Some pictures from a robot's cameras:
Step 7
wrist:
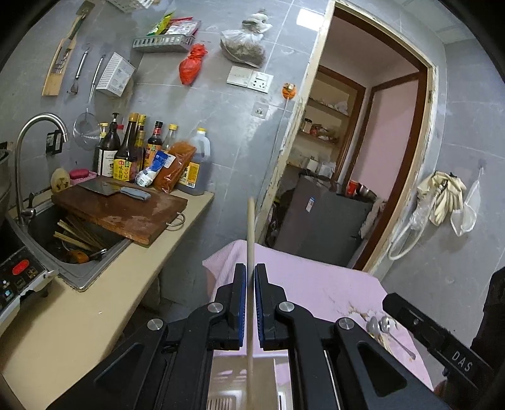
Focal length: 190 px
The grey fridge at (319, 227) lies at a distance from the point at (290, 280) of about 36.0 inches.
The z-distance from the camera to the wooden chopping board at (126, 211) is 16.0 inches.
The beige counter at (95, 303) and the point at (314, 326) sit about 11.9 inches from each other.
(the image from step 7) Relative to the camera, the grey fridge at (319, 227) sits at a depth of 49.4 inches.
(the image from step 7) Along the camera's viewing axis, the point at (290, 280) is 16.8 inches out.
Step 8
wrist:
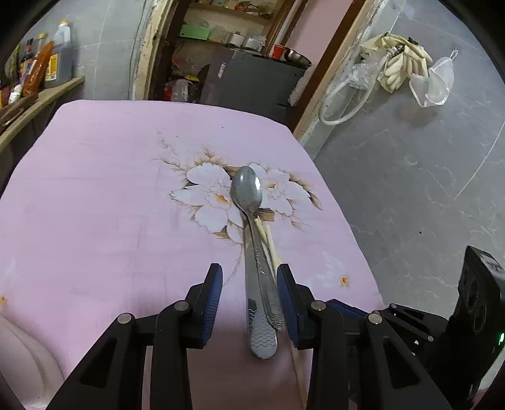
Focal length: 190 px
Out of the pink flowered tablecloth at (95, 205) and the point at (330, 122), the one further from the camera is the point at (330, 122).
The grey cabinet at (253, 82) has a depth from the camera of 34.2 inches.
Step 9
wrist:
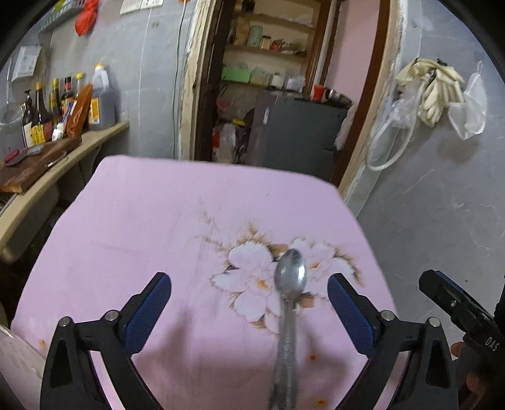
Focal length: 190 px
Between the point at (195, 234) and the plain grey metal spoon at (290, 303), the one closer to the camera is the plain grey metal spoon at (290, 303).
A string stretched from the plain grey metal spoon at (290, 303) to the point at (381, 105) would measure 31.5 inches.
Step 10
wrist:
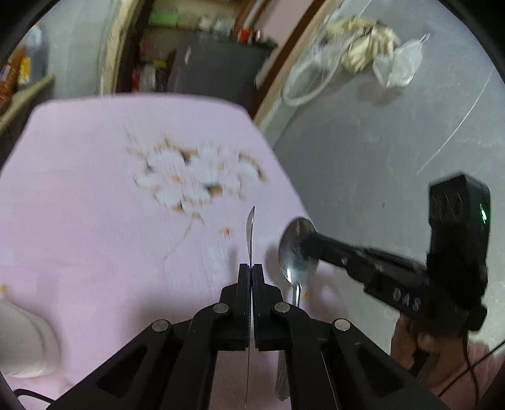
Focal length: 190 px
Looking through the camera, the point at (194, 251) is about 7.0 inches away.
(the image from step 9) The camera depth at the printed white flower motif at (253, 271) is 8.2 inches.
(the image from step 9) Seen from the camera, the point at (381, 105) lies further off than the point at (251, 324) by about 14.7 inches.
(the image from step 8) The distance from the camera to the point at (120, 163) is 7.0 inches.
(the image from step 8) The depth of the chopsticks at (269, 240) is 7.1 inches.
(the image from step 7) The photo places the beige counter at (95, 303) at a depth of 8.0 inches.
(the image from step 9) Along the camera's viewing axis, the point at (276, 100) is 33.7 inches out.
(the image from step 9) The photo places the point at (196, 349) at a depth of 5.2 inches.
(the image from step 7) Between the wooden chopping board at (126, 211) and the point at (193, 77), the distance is 22.3 inches.
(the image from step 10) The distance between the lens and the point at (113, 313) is 4.5 inches.
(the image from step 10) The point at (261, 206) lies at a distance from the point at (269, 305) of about 7.0 inches.
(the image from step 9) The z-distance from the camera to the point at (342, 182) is 32.7 inches.
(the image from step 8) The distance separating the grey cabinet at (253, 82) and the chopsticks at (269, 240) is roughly 40.7 inches.
